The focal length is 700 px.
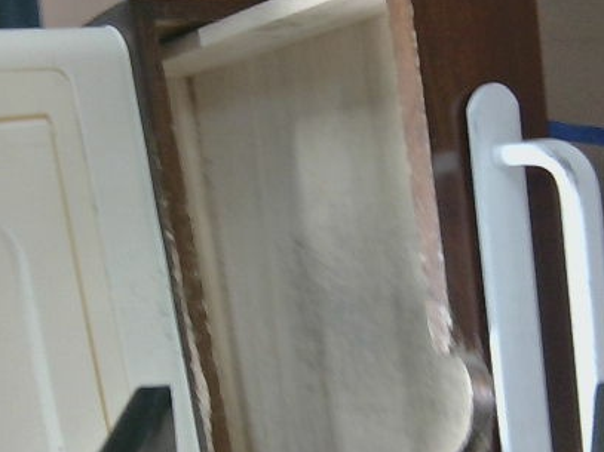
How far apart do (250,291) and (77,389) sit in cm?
14.2

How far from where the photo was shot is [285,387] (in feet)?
1.347

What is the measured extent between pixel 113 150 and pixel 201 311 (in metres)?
0.082

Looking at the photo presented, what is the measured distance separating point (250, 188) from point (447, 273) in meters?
0.186

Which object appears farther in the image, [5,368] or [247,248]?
[247,248]

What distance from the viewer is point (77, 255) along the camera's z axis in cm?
29.3

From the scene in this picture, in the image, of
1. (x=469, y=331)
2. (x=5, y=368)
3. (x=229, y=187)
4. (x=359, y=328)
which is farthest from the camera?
(x=229, y=187)

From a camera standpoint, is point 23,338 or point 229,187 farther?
point 229,187

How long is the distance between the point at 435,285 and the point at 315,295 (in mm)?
151

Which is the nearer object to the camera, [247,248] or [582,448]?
[582,448]

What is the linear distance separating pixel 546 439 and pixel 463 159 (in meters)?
0.106

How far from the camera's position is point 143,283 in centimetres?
30.9

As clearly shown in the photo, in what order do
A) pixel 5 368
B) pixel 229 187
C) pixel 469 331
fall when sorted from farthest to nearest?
pixel 229 187 > pixel 5 368 > pixel 469 331

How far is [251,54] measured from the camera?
0.350m

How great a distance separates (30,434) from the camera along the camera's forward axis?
0.279m

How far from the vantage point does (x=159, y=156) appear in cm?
30.9

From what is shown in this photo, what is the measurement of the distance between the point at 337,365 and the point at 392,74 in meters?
0.160

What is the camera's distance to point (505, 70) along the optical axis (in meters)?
0.239

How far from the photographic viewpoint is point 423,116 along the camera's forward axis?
218mm

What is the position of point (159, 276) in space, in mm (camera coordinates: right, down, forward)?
(-63, 23, 313)

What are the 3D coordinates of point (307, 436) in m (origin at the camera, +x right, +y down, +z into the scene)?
(0.004, 0.123, 0.406)

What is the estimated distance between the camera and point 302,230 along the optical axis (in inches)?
14.58

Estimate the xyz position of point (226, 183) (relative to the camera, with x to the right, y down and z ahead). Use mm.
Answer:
(-43, -25, 398)
